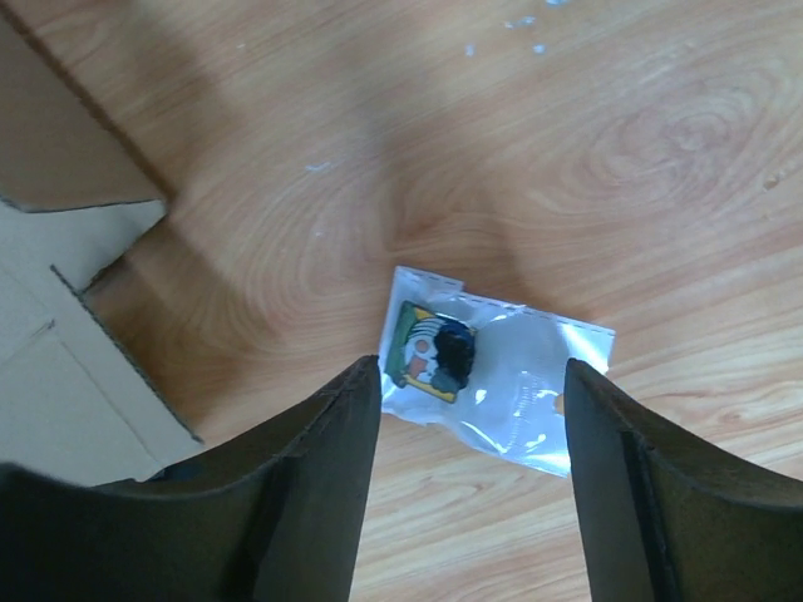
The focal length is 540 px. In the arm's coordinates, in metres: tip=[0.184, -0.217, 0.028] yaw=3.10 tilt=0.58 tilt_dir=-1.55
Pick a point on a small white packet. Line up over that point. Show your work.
Small white packet: at (476, 351)
Where the gripper would land: (472, 354)
Error right in the picture ≈ 0.001 m
Error up in the picture ≈ 0.001 m
Picture right, in the arm's axes = (cos(yaw), sin(yaw)) = (cos(3.10), sin(3.10)) = (-0.999, 0.042)
Picture up, in the arm's axes = (-sin(yaw), cos(yaw)) = (-0.042, -0.999)
Move = error right · picture right + error up · picture up = 0.001 · (-0.999, 0.042) + 0.001 · (-0.042, -0.999) = (-0.001, -0.001) m
Target = tip + move = (0.184, -0.217) + (-0.001, -0.001) = (0.183, -0.218) m
Length of the move = √((-0.001)² + (-0.001)²) = 0.001 m
Lined up already (within 0.02 m)? 0.001 < 0.02, so yes
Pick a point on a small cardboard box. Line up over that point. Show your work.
Small cardboard box: at (50, 406)
Where the gripper would land: (472, 354)
Error right in the picture ≈ -0.139 m
Error up in the picture ≈ -0.025 m
Picture right, in the arm's axes = (cos(yaw), sin(yaw)) = (cos(3.10), sin(3.10)) = (-0.999, 0.042)
Picture up, in the arm's axes = (-sin(yaw), cos(yaw)) = (-0.042, -0.999)
Move = error right · picture right + error up · picture up = -0.139 · (-0.999, 0.042) + (-0.025) · (-0.042, -0.999) = (0.140, 0.019) m
Target = tip + move = (0.184, -0.217) + (0.140, 0.019) = (0.324, -0.198) m
Length of the move = √(0.140² + 0.019²) = 0.141 m
Lined up already (within 0.02 m)? 0.141 ≥ 0.02, so no
